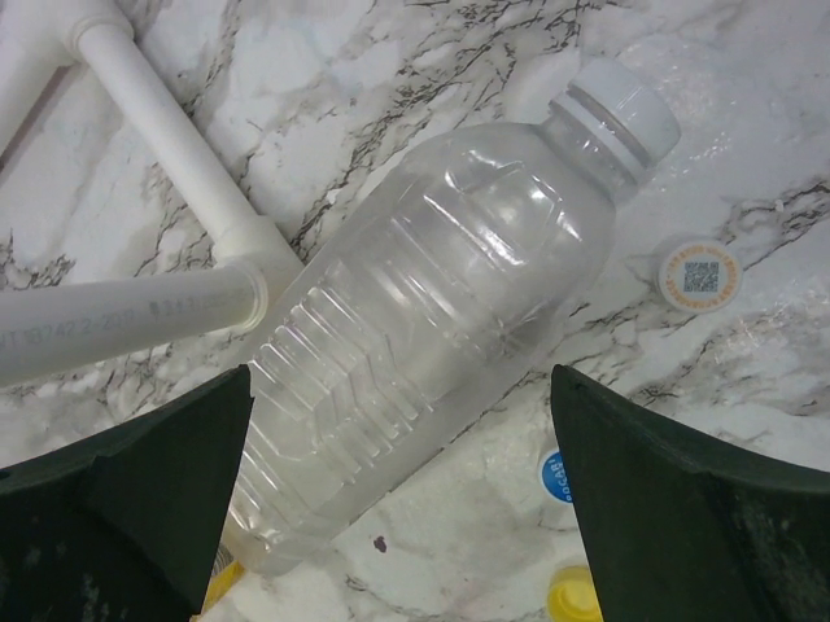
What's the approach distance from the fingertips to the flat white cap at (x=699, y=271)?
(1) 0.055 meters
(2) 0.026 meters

(1) 0.055 meters

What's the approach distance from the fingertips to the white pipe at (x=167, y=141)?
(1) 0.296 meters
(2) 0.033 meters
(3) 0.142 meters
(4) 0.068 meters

(3) 0.142 meters

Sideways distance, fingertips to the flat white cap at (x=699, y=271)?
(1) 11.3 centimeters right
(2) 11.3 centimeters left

(1) 11.3 centimeters right

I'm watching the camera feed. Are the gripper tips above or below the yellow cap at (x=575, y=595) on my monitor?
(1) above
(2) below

(1) above

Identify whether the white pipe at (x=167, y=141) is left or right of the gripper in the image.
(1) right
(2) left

(2) left

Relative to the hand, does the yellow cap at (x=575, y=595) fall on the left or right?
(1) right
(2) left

(1) right

